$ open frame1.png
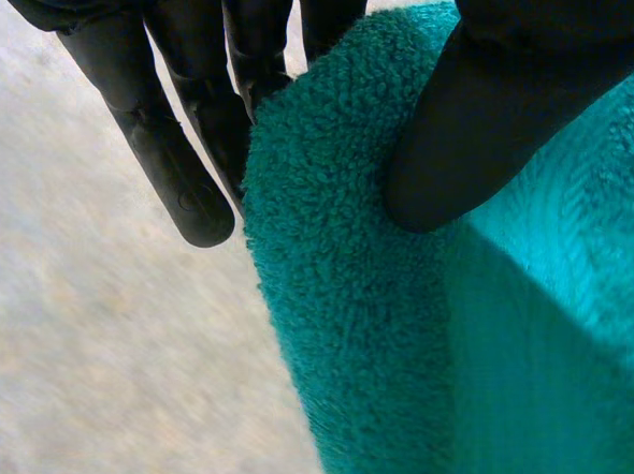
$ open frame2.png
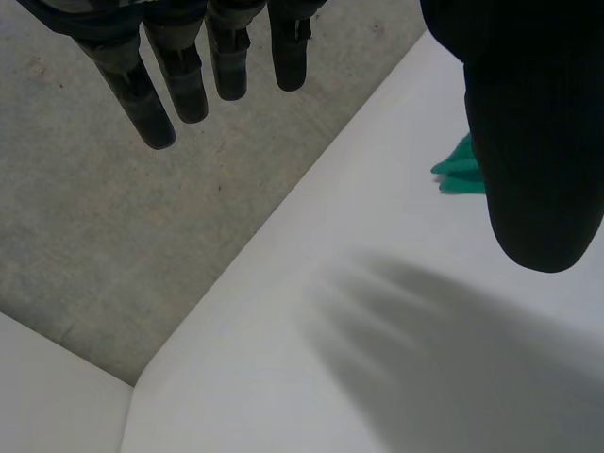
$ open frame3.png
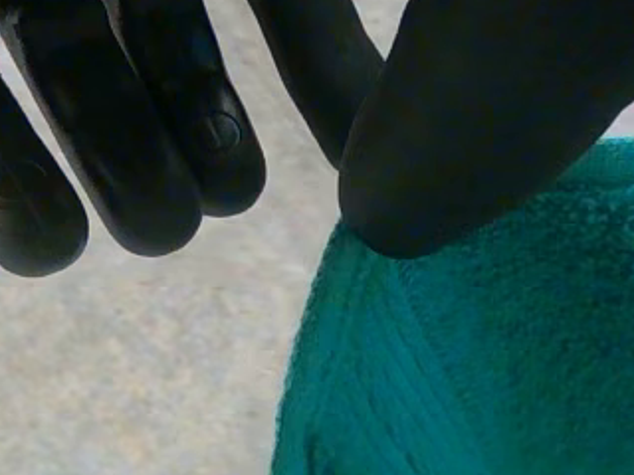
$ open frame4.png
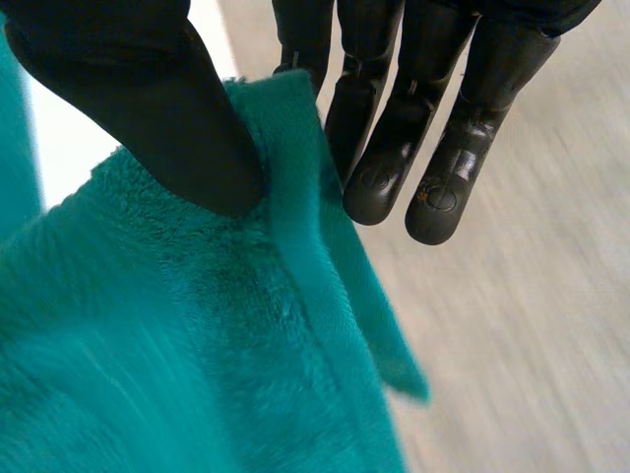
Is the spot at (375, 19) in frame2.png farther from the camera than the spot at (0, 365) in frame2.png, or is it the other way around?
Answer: spot at (375, 19) in frame2.png
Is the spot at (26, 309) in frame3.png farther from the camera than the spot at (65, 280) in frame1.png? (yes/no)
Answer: yes
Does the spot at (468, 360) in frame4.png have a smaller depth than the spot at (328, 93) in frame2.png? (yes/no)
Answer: yes
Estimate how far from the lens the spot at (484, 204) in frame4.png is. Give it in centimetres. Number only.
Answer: 52.8
